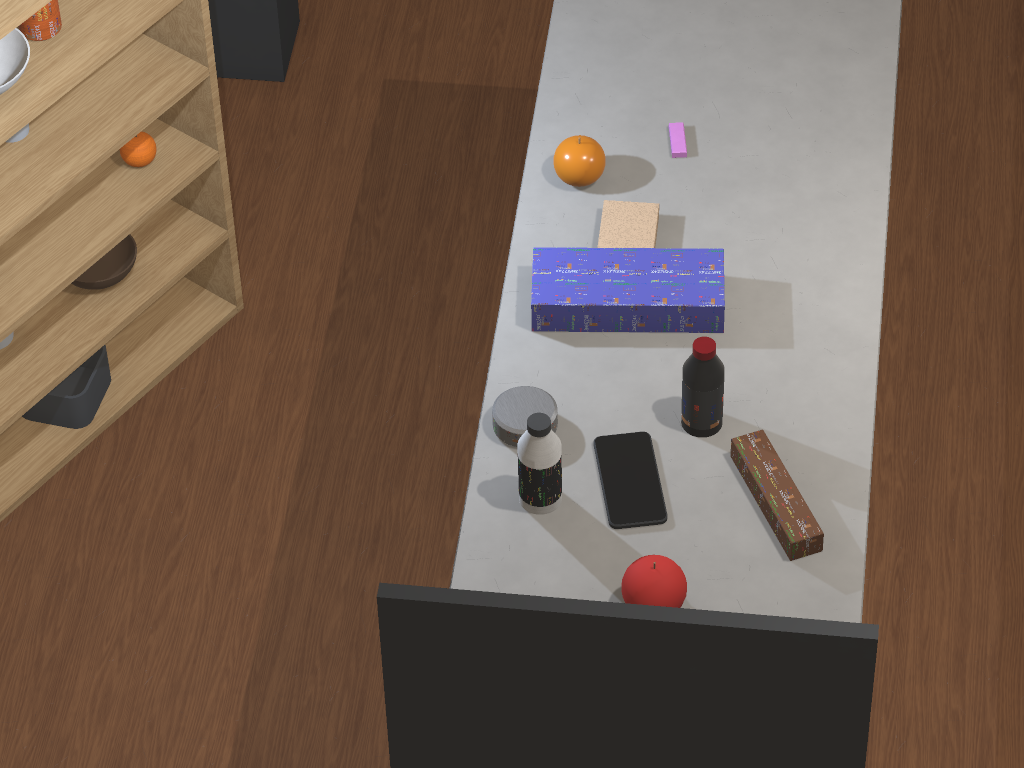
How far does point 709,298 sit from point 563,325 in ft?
0.652

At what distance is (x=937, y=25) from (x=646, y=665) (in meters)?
2.869

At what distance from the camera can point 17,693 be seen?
5.051 metres

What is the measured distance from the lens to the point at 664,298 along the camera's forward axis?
4.292 meters

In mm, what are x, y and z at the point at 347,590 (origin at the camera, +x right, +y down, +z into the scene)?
(-264, 332, 5179)

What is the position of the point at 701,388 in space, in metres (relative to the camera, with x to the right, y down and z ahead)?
(0.242, 0.006, 4.123)

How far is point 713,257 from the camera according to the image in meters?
4.343

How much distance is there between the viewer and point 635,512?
409.6 centimetres

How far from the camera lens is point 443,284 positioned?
564.6 centimetres

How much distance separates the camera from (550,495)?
4086 mm

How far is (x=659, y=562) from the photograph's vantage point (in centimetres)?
395.5

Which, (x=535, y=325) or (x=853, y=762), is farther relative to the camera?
(x=535, y=325)

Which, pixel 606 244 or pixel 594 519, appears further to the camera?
pixel 606 244

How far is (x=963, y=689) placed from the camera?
5.019 meters

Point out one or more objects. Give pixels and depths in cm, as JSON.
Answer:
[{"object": "box", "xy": [777, 495], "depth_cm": 407.5}]

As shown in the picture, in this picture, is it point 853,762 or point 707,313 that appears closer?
point 853,762

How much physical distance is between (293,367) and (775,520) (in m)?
1.633

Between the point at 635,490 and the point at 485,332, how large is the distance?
1475 mm
